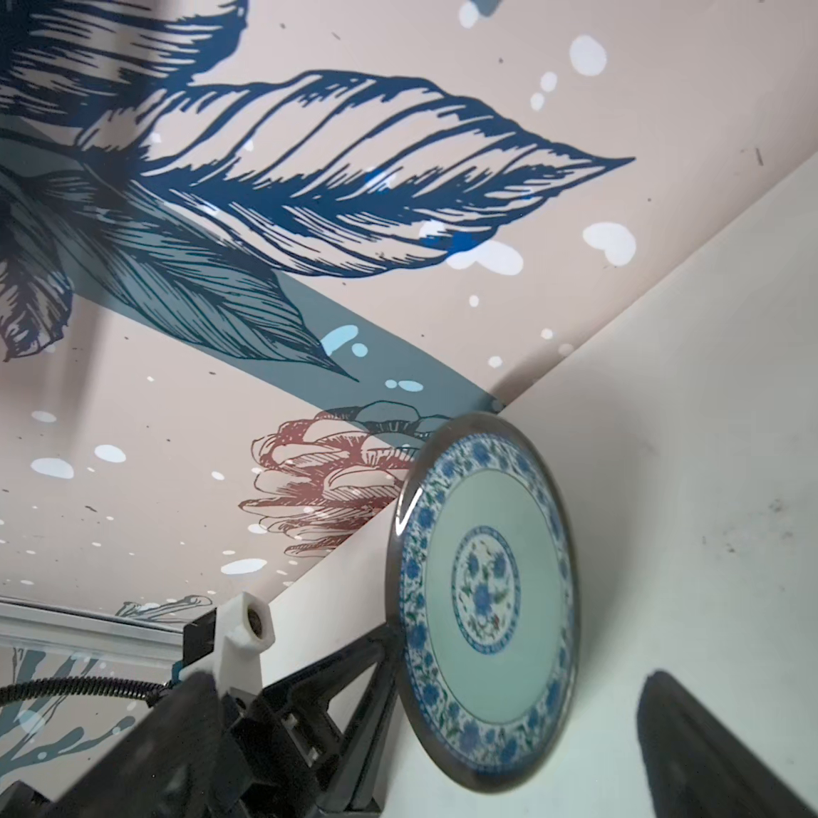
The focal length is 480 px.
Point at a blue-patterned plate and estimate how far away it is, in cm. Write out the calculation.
Pixel: (482, 737)
Opposite edges: (387, 615), (576, 588)
Apparent size = √((576 − 387)² + (615 − 588)²) = 191 px
Real size ≈ 8.4 cm
Distance = focal length × real size ÷ apparent size = 480 × 8.4 ÷ 191 = 21.1 cm
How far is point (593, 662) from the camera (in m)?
0.19
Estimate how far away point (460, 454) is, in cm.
22.3
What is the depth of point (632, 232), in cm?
23.4
